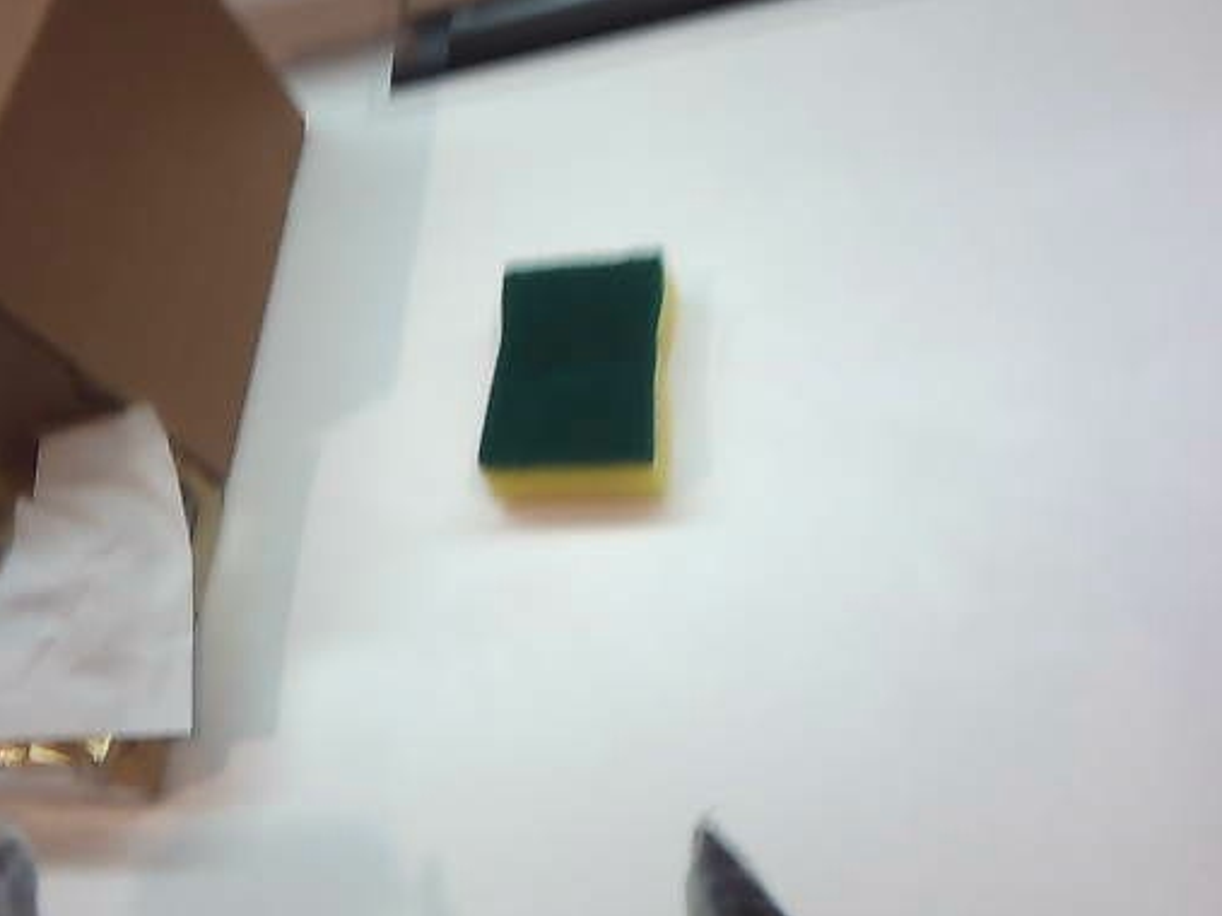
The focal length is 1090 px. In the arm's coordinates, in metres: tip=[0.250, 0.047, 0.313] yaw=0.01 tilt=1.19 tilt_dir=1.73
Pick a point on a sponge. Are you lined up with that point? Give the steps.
Sponge: pixel (577, 408)
Spot straight below the gripper: below the picture
Gap right in the picture ≈ -0.042 m
Gap up in the picture ≈ 0.223 m
Picture right, in the arm's axes = (cos(yaw), sin(yaw)) = (cos(0.01), sin(0.01)) = (1.000, 0.010)
Picture up, in the arm's axes = (-sin(yaw), cos(yaw)) = (-0.010, 1.000)
Move = gap right × picture right + gap up × picture up = -0.042 × (1.000, 0.010) + 0.223 × (-0.010, 1.000) = (-0.044, 0.223) m
New position = tip + move = (0.250, 0.047) + (-0.044, 0.223) = (0.206, 0.270) m
Distance to move = √((-0.044)² + 0.223²) = 0.227 m
Lined up (within 0.02 m)? 0.227 ≥ 0.02, so no
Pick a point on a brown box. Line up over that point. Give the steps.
Brown box: pixel (39, 220)
Spot straight below the gripper: below the picture
Gap right in the picture ≈ -0.212 m
Gap up in the picture ≈ 0.264 m
Picture right, in the arm's axes = (cos(yaw), sin(yaw)) = (cos(0.01), sin(0.01)) = (1.000, 0.010)
Picture up, in the arm's axes = (-sin(yaw), cos(yaw)) = (-0.010, 1.000)
Move = gap right × picture right + gap up × picture up = -0.212 × (1.000, 0.010) + 0.264 × (-0.010, 1.000) = (-0.215, 0.262) m
New position = tip + move = (0.250, 0.047) + (-0.215, 0.262) = (0.035, 0.309) m
Distance to move = √((-0.215)² + 0.262²) = 0.339 m
Lined up already (within 0.02 m)? 0.339 ≥ 0.02, so no
